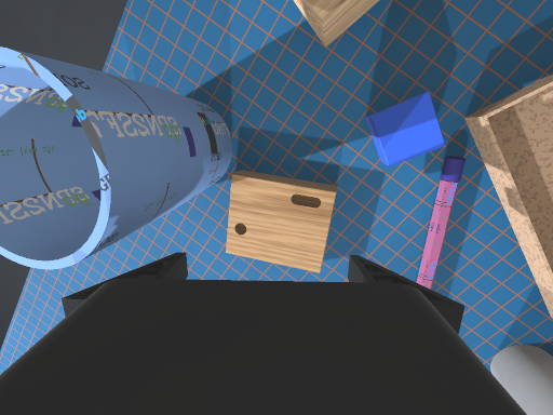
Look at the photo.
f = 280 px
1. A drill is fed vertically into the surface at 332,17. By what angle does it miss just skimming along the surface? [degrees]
0
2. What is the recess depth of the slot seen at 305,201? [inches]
0.4
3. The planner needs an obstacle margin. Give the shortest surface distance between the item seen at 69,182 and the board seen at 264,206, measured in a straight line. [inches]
0.3
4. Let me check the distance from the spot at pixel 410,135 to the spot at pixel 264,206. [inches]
3.9
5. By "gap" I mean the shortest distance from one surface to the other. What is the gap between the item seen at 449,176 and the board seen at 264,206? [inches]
2.5
